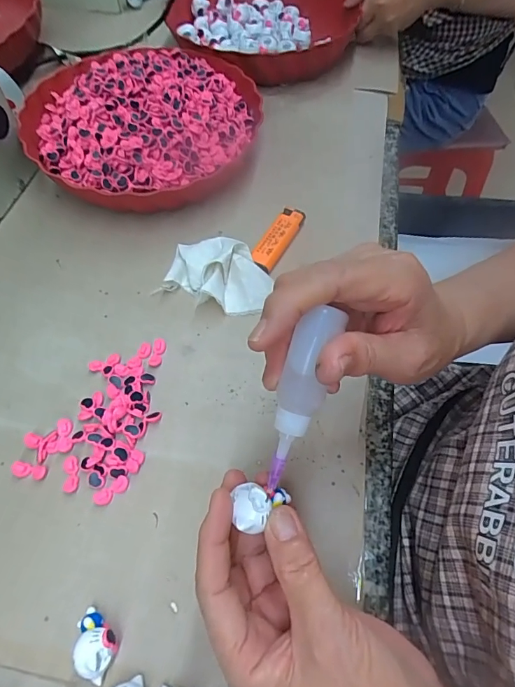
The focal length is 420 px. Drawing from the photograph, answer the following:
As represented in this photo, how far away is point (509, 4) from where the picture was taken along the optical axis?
1.716 ft

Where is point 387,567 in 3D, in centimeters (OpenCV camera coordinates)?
(8.3, 14.3, 26.9)

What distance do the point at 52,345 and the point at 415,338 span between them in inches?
11.11

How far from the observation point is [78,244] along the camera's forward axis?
40.3cm

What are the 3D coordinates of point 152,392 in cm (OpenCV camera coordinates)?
(-8.0, 3.7, 32.3)

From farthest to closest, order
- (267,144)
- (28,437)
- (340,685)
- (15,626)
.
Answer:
(267,144)
(28,437)
(15,626)
(340,685)

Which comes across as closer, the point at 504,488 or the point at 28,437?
the point at 504,488

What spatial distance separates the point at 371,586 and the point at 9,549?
23.0cm

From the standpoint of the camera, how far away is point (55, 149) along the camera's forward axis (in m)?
0.423

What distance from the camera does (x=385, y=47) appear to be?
609 mm

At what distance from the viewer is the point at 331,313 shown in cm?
18.5

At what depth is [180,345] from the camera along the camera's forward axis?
0.347 metres

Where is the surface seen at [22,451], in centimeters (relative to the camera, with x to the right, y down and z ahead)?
(-16.6, 7.7, 29.8)

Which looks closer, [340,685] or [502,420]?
[340,685]

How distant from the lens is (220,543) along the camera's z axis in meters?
0.197

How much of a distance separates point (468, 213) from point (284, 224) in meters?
0.428

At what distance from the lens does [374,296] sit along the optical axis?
0.607 ft

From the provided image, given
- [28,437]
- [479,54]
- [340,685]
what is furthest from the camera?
[479,54]

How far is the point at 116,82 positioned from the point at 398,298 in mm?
401

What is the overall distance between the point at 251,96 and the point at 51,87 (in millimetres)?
223

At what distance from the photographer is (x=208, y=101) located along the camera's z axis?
17.02 inches

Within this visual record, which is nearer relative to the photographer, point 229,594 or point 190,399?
point 229,594

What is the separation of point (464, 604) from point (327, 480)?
100 millimetres
